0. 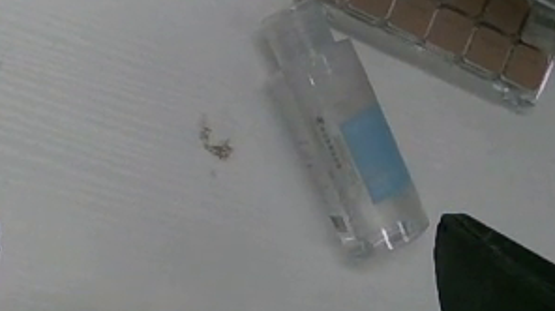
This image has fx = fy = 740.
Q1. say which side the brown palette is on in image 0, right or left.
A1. right

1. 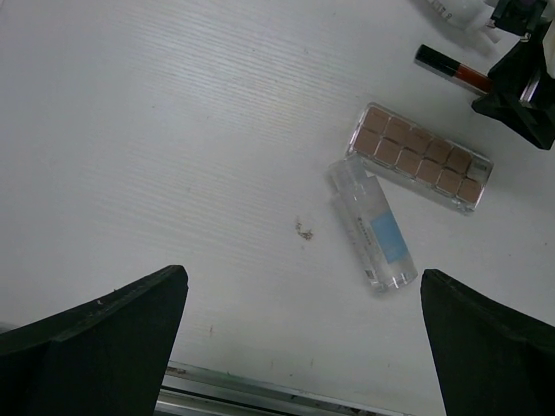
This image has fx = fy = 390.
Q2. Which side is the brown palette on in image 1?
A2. right

